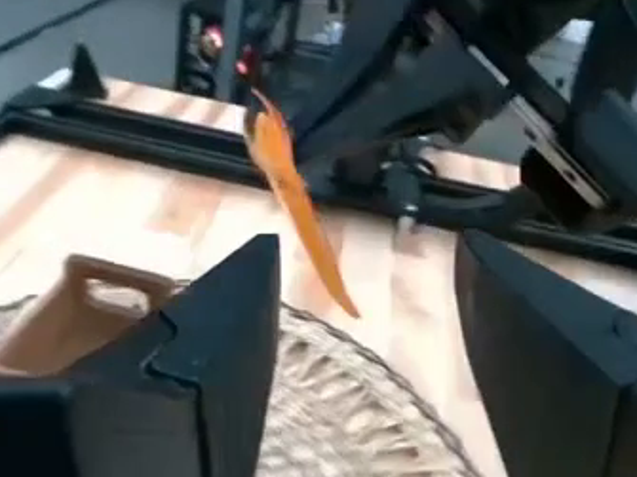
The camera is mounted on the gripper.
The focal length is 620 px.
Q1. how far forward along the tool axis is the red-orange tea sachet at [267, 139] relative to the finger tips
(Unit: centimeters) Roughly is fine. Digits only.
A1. 9

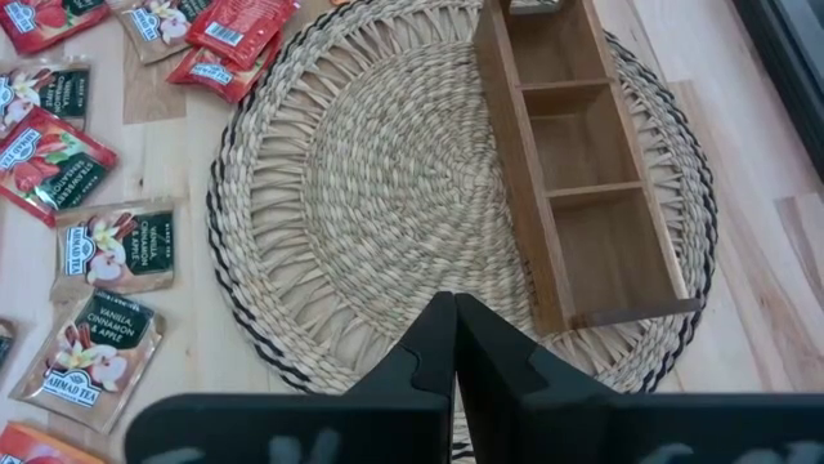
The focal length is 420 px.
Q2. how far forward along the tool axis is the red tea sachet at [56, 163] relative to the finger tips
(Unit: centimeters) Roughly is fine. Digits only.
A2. 20

